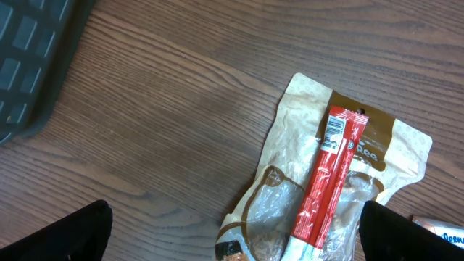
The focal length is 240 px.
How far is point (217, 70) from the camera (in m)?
0.256
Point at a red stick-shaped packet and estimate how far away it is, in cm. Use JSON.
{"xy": [346, 122], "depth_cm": 21.2}
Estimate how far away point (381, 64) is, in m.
0.246
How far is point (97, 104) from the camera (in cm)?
26.4
